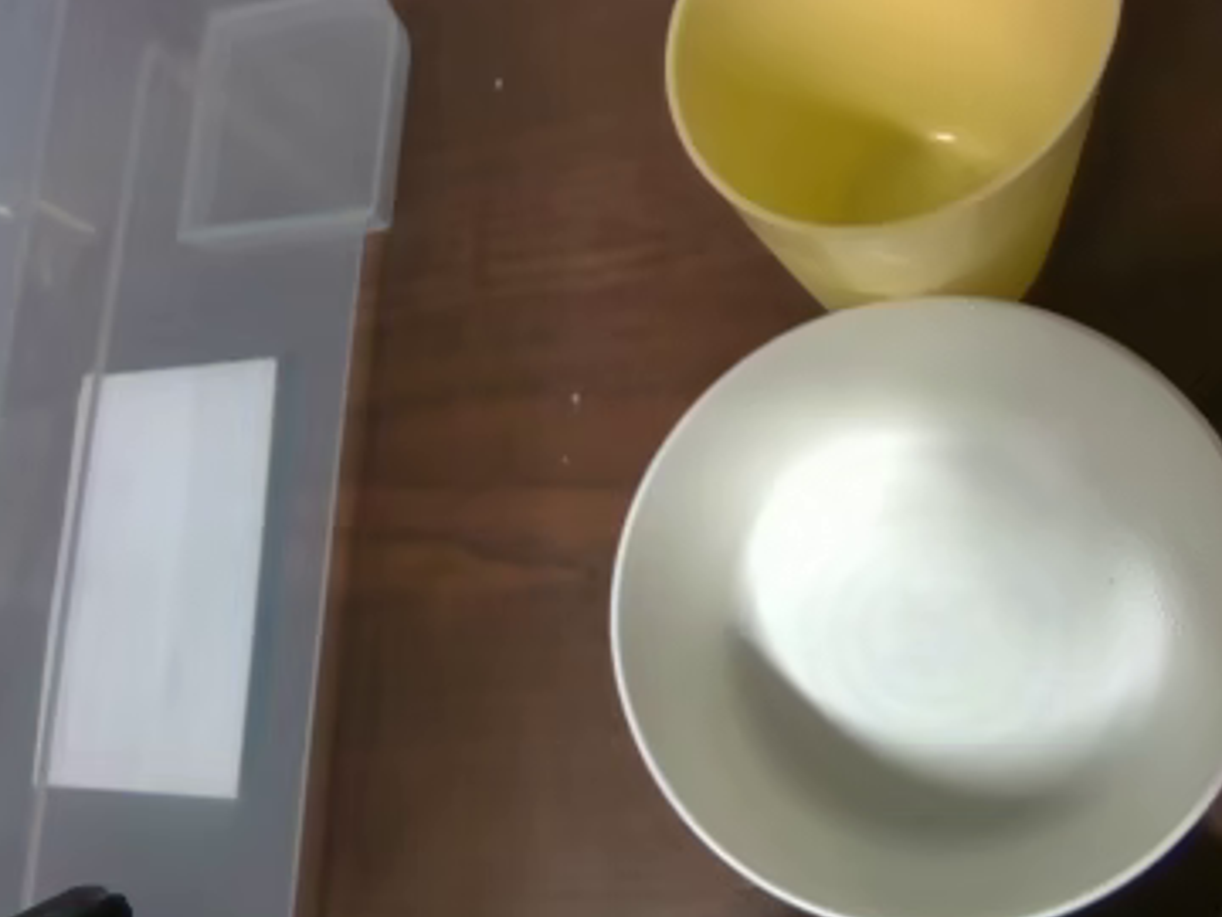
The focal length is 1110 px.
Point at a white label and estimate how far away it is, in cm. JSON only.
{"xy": [171, 497], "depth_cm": 31.9}
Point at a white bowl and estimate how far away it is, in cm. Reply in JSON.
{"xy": [941, 579], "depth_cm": 24.5}
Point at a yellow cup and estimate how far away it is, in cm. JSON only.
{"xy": [880, 100], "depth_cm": 24.9}
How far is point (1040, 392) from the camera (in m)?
0.220
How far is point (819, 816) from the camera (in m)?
0.236
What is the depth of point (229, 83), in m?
0.330
